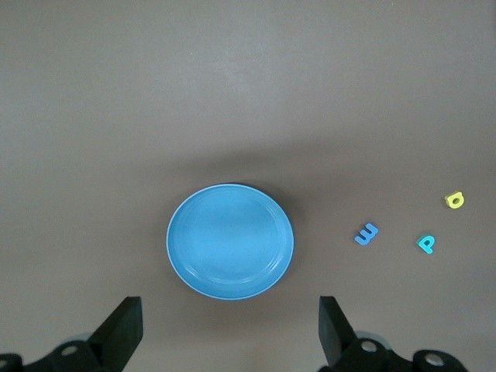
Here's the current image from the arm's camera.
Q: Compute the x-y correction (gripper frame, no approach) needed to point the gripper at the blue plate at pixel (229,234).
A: Shift 2.3 centimetres left and 3.8 centimetres down.
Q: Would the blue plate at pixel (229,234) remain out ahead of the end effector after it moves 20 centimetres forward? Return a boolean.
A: true
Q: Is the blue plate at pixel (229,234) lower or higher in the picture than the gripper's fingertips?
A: In the picture, the blue plate at pixel (229,234) appears higher than the gripper's fingertips.
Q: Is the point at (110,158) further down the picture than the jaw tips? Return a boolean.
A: False.
